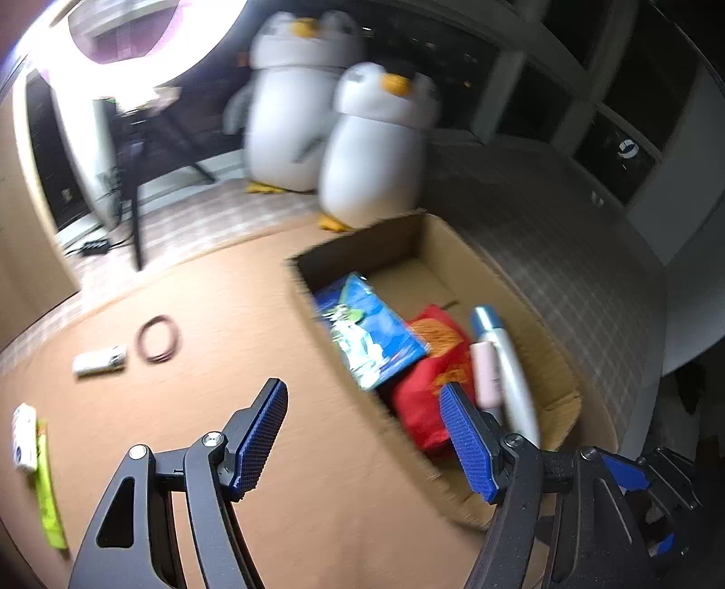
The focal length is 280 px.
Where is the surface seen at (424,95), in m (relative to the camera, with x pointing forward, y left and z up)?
(0.208, -0.059, 0.208)

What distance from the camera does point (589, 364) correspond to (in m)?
0.306

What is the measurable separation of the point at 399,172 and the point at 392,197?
3.1 centimetres

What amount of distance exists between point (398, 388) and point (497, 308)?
141 mm

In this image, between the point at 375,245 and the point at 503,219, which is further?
the point at 503,219

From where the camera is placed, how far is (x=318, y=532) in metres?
0.167

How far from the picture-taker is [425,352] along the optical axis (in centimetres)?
21.5

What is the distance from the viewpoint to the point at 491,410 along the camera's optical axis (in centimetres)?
19.8

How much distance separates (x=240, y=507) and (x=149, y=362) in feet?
0.531

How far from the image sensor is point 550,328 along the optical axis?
1.065ft

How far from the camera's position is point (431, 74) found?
1.503 ft

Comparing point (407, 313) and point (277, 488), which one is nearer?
point (277, 488)

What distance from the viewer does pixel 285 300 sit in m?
0.277

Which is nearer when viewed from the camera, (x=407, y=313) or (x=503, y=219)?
(x=407, y=313)

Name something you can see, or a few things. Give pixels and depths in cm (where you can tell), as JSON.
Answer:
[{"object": "open cardboard box", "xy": [421, 241], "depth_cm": 31.4}, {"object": "red bag", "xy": [427, 398], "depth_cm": 19.4}, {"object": "brown hair-tie ring", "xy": [158, 339]}, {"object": "blue packet", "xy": [371, 335], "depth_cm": 22.4}, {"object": "tall white bottle", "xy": [512, 377], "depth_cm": 20.2}, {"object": "green strip", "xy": [47, 489]}]

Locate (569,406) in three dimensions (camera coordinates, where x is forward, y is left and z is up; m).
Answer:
(0.208, -0.203, -0.095)

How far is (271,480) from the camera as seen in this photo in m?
0.185

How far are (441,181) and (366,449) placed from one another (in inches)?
18.43
